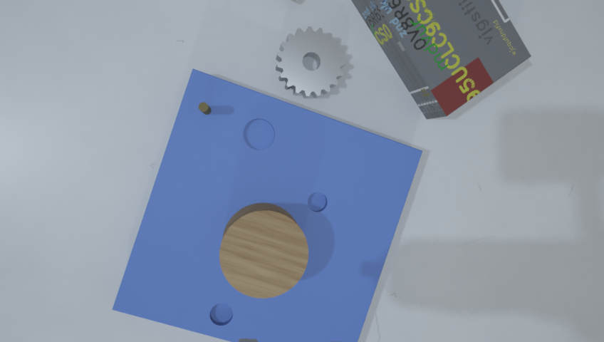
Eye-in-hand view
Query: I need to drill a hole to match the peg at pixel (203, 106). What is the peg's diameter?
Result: about 0.5cm
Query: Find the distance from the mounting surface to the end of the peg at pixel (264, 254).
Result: about 2.9cm
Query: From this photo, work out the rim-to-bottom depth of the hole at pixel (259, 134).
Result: about 0.3cm
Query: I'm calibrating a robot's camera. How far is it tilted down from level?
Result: about 82 degrees
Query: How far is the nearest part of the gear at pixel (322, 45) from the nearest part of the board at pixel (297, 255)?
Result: about 0.8cm
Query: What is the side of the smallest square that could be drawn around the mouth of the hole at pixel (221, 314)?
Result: about 1.2cm
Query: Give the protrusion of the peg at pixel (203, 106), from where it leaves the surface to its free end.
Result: about 1.9cm
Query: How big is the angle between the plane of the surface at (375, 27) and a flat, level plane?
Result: about 90 degrees
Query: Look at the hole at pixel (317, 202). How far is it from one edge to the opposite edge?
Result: about 1.1cm
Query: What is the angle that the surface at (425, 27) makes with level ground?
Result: about 0 degrees
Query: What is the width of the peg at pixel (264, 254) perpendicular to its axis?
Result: about 4.3cm
